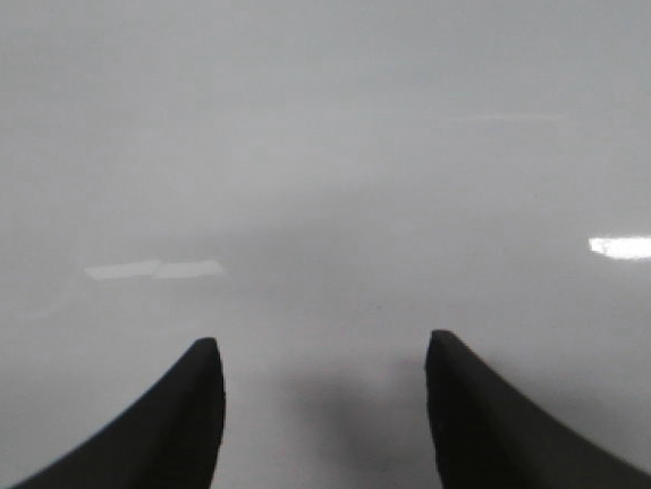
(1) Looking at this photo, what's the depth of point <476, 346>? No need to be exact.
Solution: 18 cm
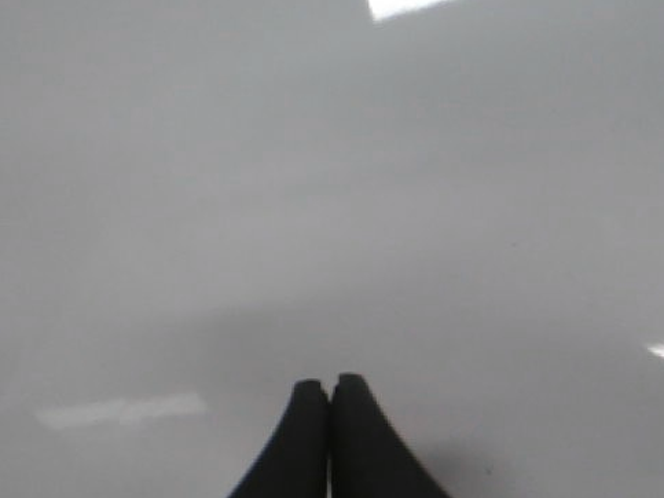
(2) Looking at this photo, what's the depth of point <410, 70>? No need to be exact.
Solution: 18 cm
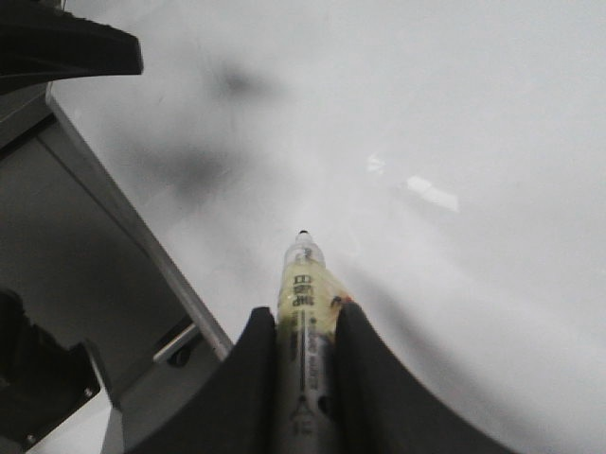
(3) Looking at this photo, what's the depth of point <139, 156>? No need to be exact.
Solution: 53 cm
